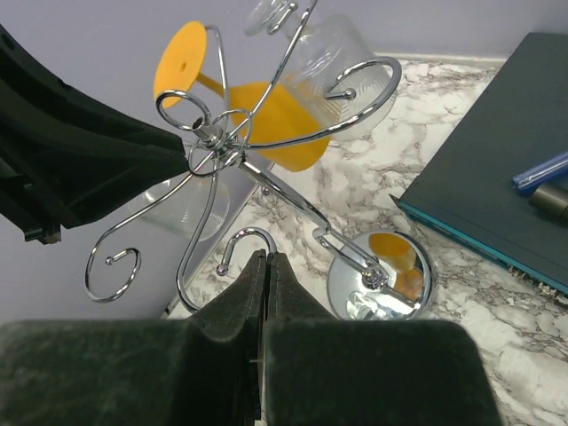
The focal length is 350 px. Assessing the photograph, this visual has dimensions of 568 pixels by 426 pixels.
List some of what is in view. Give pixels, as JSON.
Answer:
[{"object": "clear wine glass", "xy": [177, 208]}]

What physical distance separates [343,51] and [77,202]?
0.206 meters

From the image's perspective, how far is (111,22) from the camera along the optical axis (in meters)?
0.489

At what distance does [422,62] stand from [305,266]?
406 millimetres

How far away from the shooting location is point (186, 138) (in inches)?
23.98

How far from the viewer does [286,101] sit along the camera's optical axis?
32.8cm

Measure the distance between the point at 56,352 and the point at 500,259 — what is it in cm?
42.3

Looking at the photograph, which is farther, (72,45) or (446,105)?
(446,105)

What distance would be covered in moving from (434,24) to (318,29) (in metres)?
0.410

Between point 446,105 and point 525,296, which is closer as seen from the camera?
point 525,296

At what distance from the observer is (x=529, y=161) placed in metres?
0.386

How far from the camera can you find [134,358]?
0.032m

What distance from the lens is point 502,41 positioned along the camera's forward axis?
0.496 meters

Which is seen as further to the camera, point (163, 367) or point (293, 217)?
point (293, 217)

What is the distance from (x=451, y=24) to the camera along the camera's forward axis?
0.528 metres

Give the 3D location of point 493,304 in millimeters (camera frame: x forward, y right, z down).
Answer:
(384, 231, 99)

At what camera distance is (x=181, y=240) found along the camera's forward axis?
69.3cm

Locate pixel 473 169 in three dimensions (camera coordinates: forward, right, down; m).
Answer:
(0.419, 0.226, -0.056)
